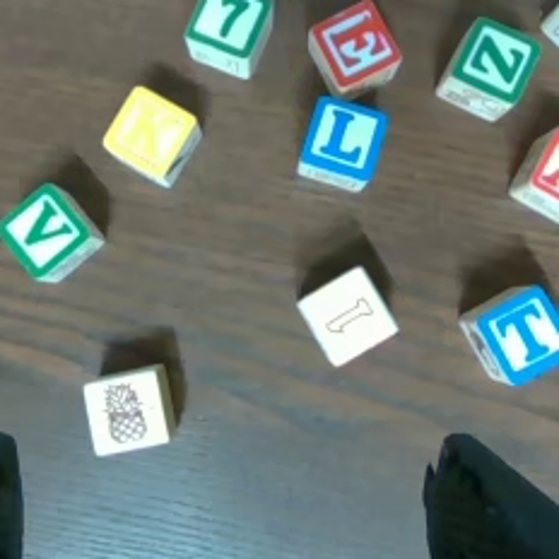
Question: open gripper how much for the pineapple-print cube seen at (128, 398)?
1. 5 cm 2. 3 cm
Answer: 2.

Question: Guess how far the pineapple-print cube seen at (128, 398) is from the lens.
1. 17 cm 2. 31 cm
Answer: 2.

